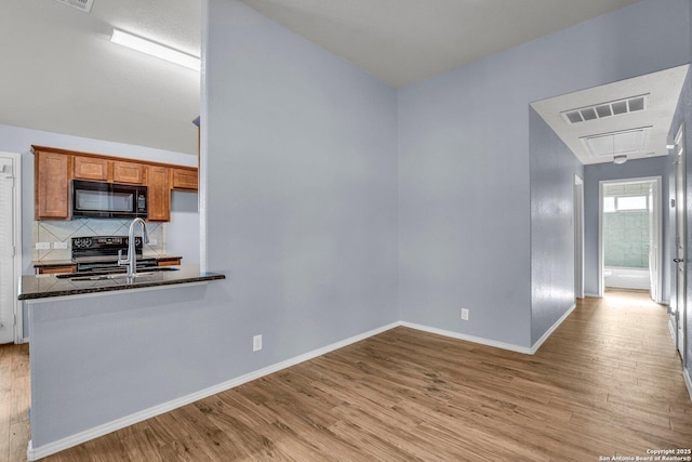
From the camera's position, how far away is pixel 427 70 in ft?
12.5

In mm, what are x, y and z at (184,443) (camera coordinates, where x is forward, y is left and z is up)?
(1906, 913, -1197)

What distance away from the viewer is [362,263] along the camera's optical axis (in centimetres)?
378

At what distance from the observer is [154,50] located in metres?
2.94

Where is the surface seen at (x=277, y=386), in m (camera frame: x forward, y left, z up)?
(2.60, 0.53, -1.20)

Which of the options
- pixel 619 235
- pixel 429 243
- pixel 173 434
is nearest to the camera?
pixel 173 434

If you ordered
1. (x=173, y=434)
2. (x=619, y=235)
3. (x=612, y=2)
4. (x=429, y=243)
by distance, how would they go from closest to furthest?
(x=173, y=434)
(x=612, y=2)
(x=429, y=243)
(x=619, y=235)

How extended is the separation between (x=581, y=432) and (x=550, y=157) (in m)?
3.09

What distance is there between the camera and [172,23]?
2.66 m

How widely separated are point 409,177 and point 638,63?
225 centimetres

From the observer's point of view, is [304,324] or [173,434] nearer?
[173,434]

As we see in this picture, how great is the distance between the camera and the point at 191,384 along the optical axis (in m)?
2.37

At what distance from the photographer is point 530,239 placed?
10.7ft

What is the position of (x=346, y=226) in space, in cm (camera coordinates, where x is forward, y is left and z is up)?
(360, -1, 5)

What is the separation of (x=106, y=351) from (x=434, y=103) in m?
3.83

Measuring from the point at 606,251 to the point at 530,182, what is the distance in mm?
6947

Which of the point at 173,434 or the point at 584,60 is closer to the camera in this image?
the point at 173,434

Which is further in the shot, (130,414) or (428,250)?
(428,250)

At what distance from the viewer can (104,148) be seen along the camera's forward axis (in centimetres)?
507

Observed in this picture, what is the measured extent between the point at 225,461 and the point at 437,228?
9.86 feet

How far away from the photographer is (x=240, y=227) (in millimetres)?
2666

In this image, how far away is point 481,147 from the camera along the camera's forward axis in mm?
3570

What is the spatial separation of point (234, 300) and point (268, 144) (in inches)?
51.8
